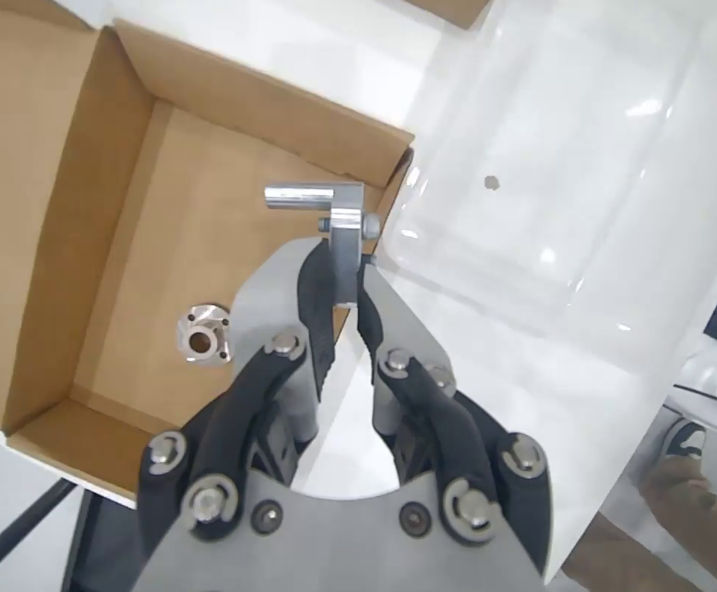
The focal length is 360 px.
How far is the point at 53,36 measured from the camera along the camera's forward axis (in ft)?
0.642

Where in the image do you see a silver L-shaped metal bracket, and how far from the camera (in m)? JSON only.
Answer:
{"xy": [341, 216], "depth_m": 0.132}

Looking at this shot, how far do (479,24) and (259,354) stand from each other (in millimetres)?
309

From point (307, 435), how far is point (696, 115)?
0.404 m

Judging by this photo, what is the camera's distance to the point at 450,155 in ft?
0.933

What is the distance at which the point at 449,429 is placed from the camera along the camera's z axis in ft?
0.254

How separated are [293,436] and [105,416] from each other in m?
0.287

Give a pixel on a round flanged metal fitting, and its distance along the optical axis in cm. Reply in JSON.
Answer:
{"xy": [203, 342], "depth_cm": 29.8}

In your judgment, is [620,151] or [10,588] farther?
[10,588]

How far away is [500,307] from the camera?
0.314 meters

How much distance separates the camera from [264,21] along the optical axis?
9.74 inches

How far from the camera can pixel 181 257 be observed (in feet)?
0.936

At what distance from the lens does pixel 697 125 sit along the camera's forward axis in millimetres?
296

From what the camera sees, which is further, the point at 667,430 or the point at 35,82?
the point at 667,430

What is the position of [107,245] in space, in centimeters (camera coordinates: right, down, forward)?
(-21.4, -4.2, 27.8)

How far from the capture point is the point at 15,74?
0.202 metres

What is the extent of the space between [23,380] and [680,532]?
4.003 ft

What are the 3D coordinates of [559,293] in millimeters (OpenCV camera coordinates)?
(169, -2, 315)

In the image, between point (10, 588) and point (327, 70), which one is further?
point (10, 588)
